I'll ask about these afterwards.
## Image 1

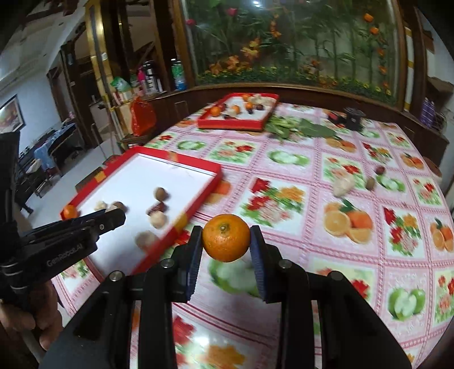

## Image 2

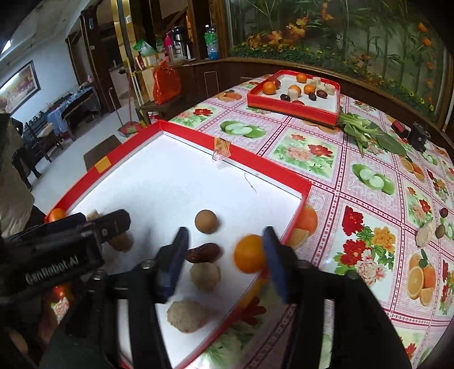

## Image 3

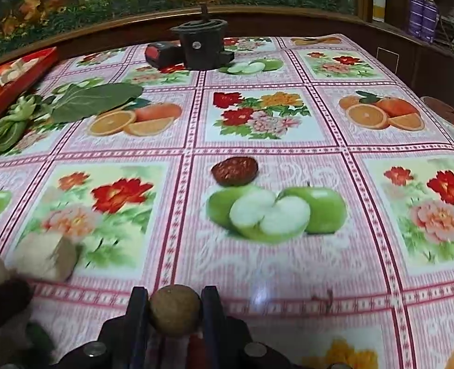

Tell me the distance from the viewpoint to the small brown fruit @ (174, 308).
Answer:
0.096 m.
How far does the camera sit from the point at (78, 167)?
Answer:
0.205 m.
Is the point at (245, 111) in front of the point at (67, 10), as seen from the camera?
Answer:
Yes.
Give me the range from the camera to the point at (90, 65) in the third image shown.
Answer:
0.406 m.
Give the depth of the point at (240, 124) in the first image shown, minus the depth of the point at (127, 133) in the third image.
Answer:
0.208 m.
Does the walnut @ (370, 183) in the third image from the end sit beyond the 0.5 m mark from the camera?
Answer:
No.
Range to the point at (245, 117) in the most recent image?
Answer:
0.251 m.
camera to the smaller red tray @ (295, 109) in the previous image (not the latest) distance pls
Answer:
0.305 m.
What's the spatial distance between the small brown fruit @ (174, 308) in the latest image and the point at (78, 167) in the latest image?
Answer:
0.159 m.
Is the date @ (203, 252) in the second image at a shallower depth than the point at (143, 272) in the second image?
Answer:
No.
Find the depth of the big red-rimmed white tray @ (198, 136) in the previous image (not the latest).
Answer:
0.243 m.
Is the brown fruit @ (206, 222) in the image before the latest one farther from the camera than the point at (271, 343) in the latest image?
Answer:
Yes.
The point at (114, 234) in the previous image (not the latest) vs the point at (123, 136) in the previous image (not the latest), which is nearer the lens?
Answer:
The point at (114, 234) in the previous image (not the latest).
